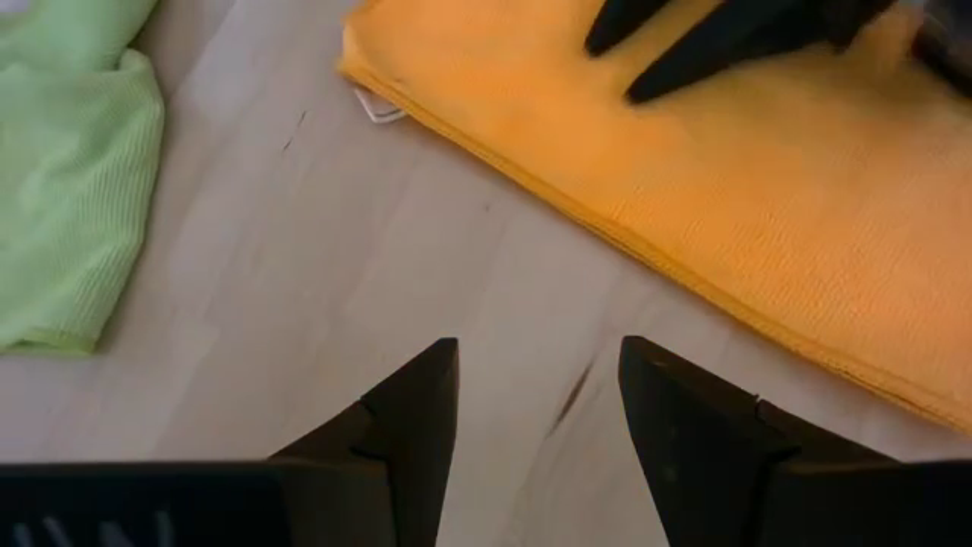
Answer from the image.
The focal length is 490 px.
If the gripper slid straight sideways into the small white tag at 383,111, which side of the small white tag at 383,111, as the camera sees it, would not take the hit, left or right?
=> left
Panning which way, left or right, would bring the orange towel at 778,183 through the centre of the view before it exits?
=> right
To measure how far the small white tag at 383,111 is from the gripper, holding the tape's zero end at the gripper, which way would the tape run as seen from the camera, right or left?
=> left
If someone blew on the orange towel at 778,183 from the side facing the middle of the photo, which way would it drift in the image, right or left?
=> right
